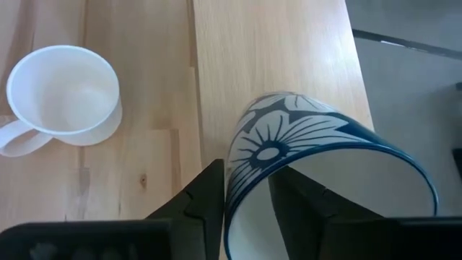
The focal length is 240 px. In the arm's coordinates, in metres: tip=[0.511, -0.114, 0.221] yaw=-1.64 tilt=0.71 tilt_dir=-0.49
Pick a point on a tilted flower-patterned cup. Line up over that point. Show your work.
Tilted flower-patterned cup: at (303, 145)
Spot straight below the gripper: (252, 167)
Error right in the picture: about 0.004 m
Error up in the picture: about 0.004 m
Picture right, in the arm's axes = (cos(yaw), sin(yaw)) = (cos(-1.64), sin(-1.64)) = (-0.069, -0.998)
Picture up, in the arm's axes = (-sin(yaw), cos(yaw)) = (0.998, -0.069)
Move = error right * picture right + error up * picture up = 0.004 * (-0.069, -0.998) + 0.004 * (0.998, -0.069) = (0.004, -0.004) m
New position = tip + move = (0.511, -0.114) + (0.004, -0.004) = (0.515, -0.118) m
Length of the move = sqrt(0.004^2 + (-0.004)^2) = 0.006 m
Lined up already (within 0.02 m)? 0.006 < 0.02, so yes
